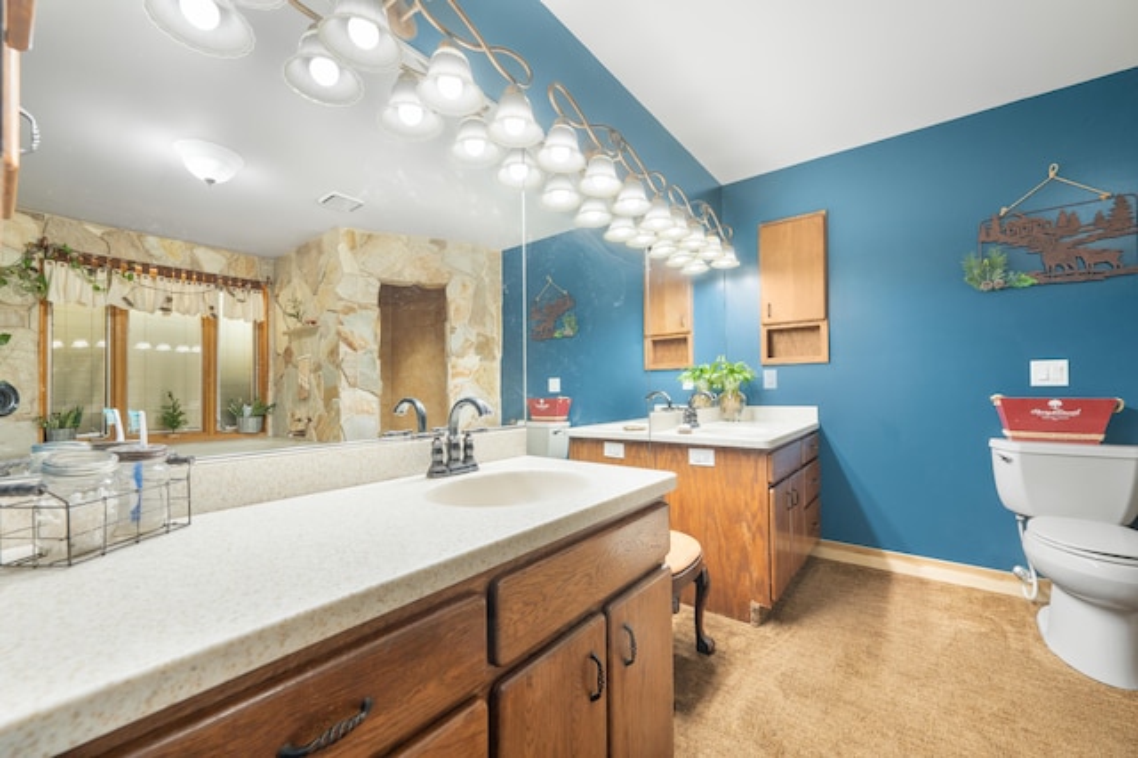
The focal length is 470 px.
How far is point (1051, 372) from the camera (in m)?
2.285
